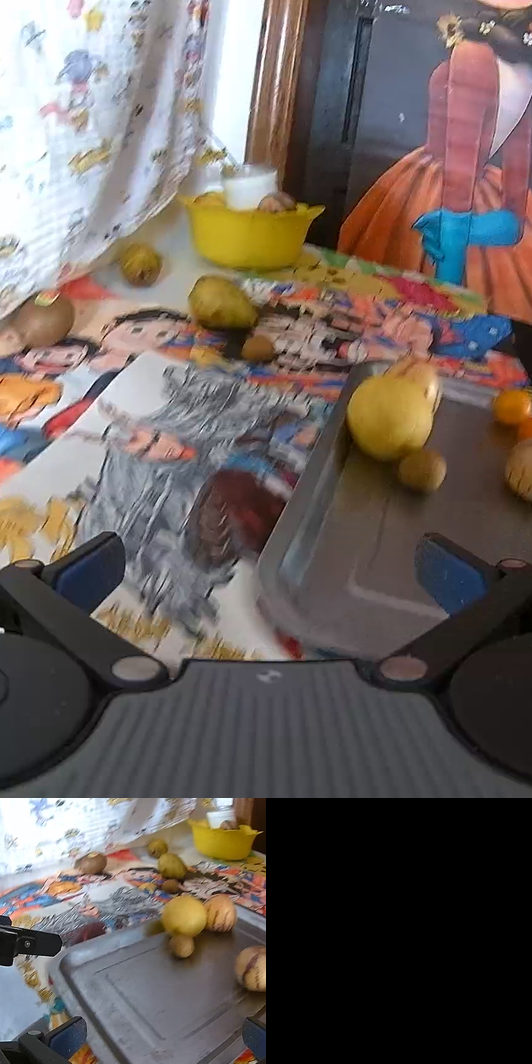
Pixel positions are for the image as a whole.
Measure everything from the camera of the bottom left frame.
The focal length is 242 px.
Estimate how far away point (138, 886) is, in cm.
43.7
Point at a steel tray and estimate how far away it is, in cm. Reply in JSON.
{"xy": [161, 1003], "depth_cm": 22.4}
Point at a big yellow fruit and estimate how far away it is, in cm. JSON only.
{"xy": [184, 915], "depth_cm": 28.0}
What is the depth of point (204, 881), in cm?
48.5
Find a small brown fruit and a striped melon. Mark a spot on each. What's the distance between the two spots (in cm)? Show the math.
Small brown fruit: at (181, 945), depth: about 27.0 cm
Striped melon: at (220, 914), depth: about 30.4 cm
Offset across the image: about 6.9 cm
Depth offset = 30.4 - 27.0 = 3.4 cm
Total distance = sqrt(offset across the image^2 + depth offset^2) = sqrt(6.9^2 + 3.4^2) = 7.7 cm
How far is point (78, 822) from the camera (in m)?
0.418
